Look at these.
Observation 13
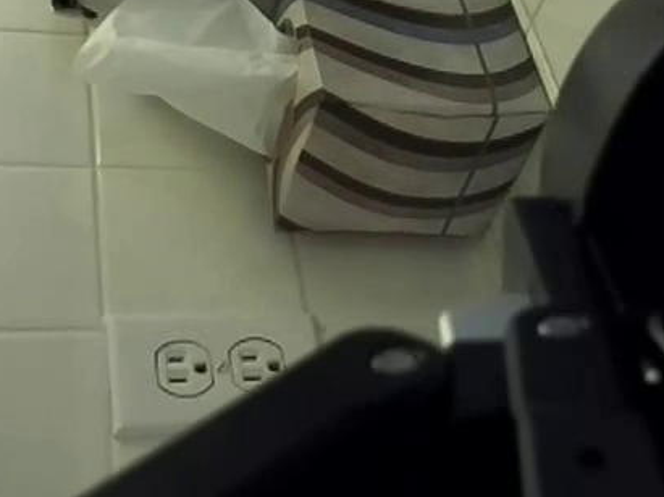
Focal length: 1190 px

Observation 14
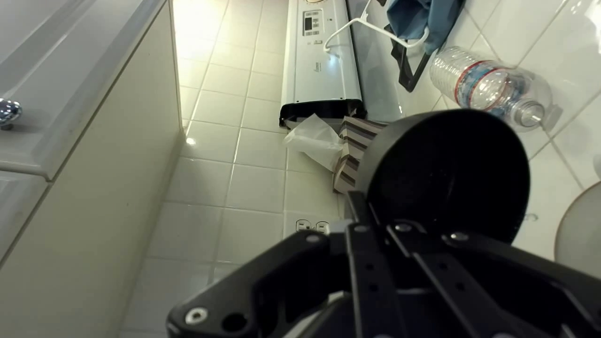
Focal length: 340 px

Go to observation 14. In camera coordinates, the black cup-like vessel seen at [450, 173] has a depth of 8.0 inches.
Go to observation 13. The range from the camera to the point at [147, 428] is 23.2 inches.
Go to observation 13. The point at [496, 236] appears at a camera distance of 28.0 inches.
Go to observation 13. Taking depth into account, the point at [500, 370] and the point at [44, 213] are 21.8 inches apart.
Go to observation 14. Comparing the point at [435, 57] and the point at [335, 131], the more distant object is the point at [335, 131].
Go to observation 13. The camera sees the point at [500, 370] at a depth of 5.0 inches.
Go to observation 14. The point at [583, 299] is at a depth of 3.6 inches.
